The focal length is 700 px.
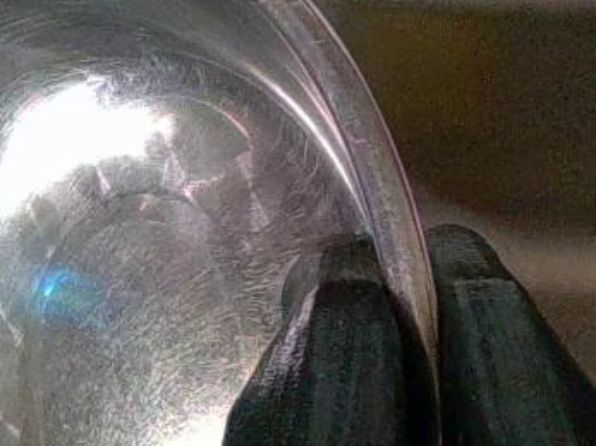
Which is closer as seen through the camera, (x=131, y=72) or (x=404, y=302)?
(x=404, y=302)

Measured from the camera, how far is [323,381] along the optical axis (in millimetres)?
64

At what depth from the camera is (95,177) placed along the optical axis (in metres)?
0.15

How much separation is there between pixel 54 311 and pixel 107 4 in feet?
0.23

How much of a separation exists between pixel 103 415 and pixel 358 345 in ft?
0.30

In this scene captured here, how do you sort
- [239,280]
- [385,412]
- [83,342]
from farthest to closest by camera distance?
1. [83,342]
2. [239,280]
3. [385,412]

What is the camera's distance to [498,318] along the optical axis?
0.07 metres

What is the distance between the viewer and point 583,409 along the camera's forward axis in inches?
2.37

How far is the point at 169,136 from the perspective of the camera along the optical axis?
0.453ft

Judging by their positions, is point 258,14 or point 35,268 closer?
point 258,14

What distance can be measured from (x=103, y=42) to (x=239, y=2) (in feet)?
0.17

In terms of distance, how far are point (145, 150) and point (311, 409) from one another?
3.64 inches

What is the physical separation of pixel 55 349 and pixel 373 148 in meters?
0.11

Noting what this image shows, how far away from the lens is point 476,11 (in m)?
0.20

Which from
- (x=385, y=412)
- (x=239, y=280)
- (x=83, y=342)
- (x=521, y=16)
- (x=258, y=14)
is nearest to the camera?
(x=385, y=412)

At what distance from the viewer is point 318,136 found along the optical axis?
0.336ft

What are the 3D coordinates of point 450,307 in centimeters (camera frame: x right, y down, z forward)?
(1.6, 0.9, 7.0)

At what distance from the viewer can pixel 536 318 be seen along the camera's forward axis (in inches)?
2.68

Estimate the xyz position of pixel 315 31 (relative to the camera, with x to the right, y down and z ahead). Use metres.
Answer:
(0.002, -0.023, 0.082)

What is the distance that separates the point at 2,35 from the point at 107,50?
0.03m

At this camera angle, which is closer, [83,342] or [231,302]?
[231,302]

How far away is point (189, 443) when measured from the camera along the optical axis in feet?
0.41

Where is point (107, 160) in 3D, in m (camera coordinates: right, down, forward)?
(-0.041, -0.014, 0.150)
